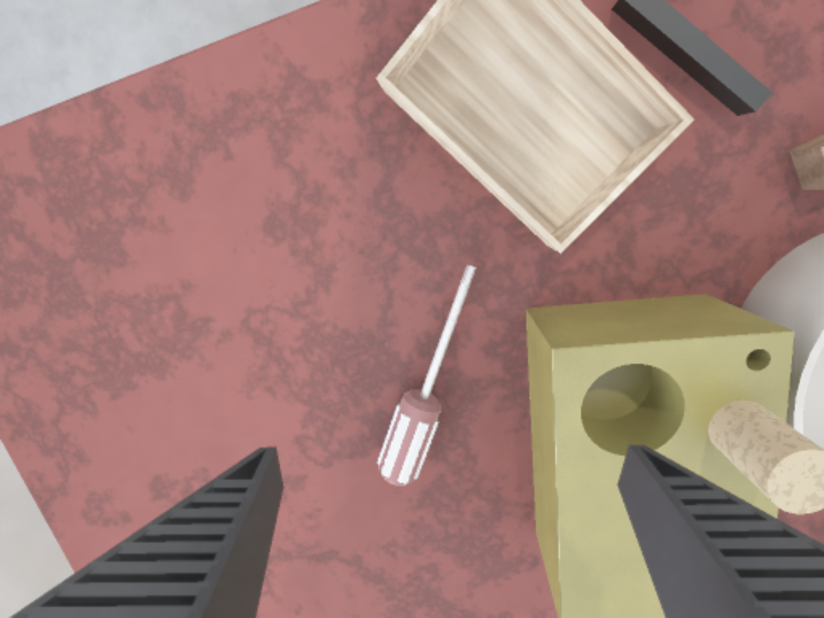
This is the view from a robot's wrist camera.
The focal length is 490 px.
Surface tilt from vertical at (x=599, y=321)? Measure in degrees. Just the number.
0
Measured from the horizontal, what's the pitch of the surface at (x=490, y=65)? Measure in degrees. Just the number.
0
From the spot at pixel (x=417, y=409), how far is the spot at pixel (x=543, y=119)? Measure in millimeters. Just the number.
161
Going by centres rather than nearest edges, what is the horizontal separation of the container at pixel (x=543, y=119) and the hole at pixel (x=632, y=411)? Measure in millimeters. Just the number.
135
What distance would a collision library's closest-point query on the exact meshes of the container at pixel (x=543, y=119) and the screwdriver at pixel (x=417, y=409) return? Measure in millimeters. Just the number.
33
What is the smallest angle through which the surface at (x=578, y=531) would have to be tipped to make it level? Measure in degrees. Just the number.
0
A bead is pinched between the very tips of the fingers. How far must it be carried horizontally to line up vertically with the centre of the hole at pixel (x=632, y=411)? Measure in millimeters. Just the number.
82
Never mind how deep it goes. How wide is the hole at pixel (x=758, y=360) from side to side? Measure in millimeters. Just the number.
9
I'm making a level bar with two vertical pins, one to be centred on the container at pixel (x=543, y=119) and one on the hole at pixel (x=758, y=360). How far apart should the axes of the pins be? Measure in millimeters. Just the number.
138
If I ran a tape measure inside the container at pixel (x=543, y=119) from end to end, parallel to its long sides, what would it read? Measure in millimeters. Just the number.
108
